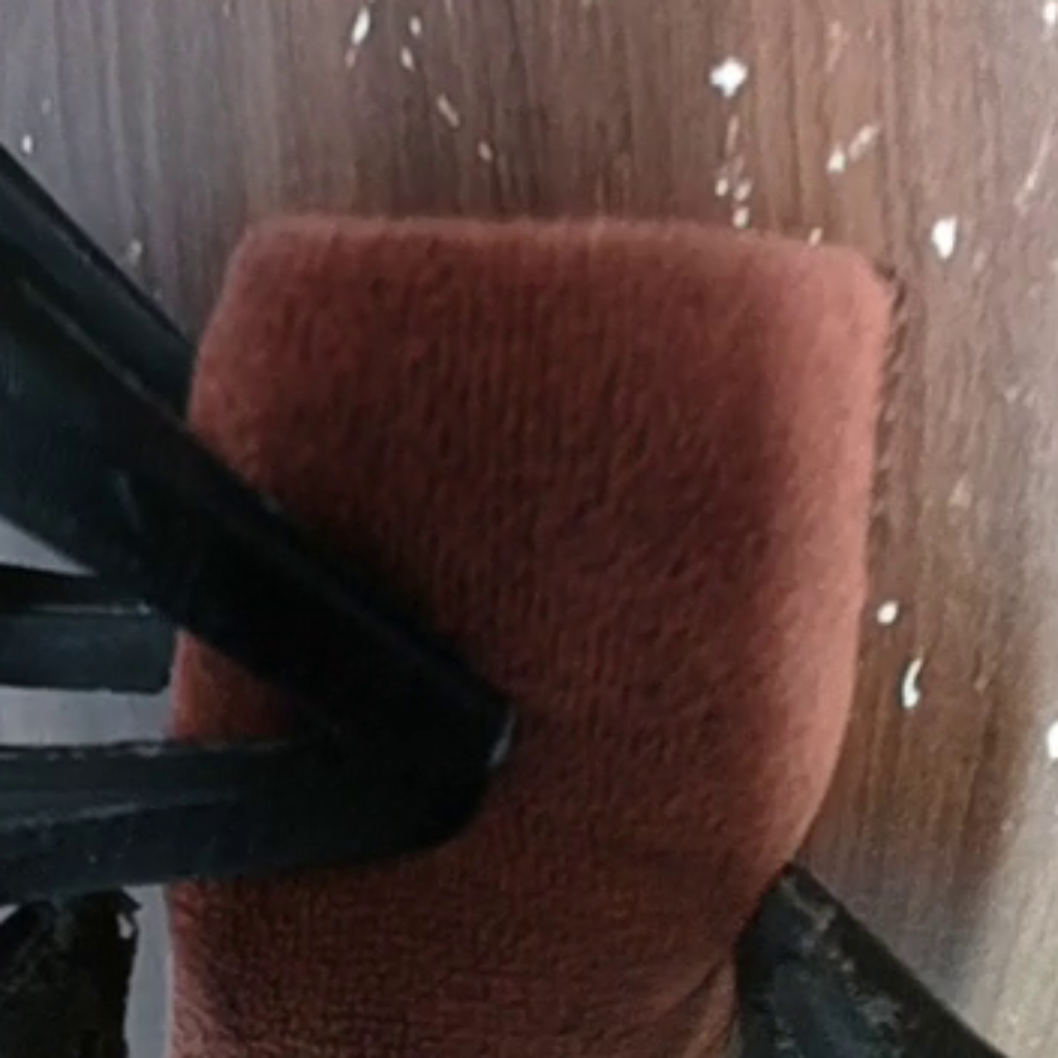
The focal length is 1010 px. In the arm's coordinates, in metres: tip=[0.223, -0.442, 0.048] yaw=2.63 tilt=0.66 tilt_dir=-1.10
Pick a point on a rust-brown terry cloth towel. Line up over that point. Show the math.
Rust-brown terry cloth towel: at (587, 434)
Where the gripper would land: (427, 927)
Offset right in the image ≈ 0.011 m
Offset up in the image ≈ 0.051 m
Image right, in the arm's axes = (cos(yaw), sin(yaw)) = (cos(2.63), sin(2.63)) = (-0.872, 0.490)
Image up, in the arm's axes = (-sin(yaw), cos(yaw)) = (-0.490, -0.872)
Move = offset right · image right + offset up · image up = 0.011 · (-0.872, 0.490) + 0.051 · (-0.490, -0.872) = (-0.035, -0.039) m
New position = tip + move = (0.223, -0.442) + (-0.035, -0.039) = (0.188, -0.481) m
Distance to move = √((-0.035)² + (-0.039)²) = 0.052 m
Lined up already (within 0.02 m)? 0.052 ≥ 0.02, so no
